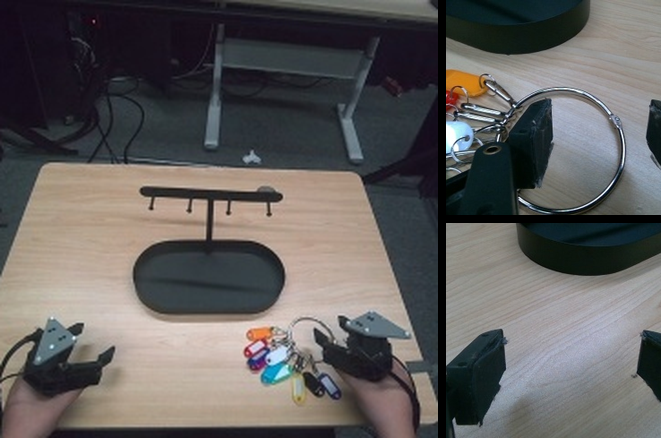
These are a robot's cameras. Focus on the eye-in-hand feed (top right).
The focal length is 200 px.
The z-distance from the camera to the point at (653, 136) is 9 centimeters.
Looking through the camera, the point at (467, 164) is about 13 centimeters away.
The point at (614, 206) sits 11 centimeters from the camera.
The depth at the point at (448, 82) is 17 centimeters.
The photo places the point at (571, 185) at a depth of 12 centimeters.
